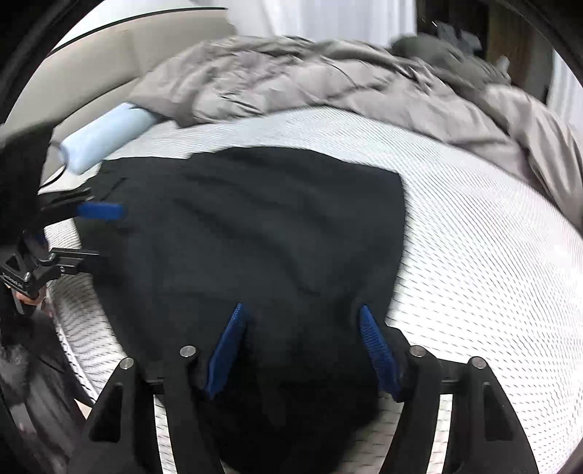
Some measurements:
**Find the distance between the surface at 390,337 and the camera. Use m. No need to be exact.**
I'd estimate 0.08 metres.

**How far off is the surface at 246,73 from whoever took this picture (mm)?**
Around 556 millimetres.

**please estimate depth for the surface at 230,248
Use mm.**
Around 175 millimetres.

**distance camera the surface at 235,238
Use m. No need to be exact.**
It's about 0.18 metres away.

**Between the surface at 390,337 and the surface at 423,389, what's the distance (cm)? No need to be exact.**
~3 centimetres

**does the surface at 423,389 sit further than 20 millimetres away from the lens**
yes

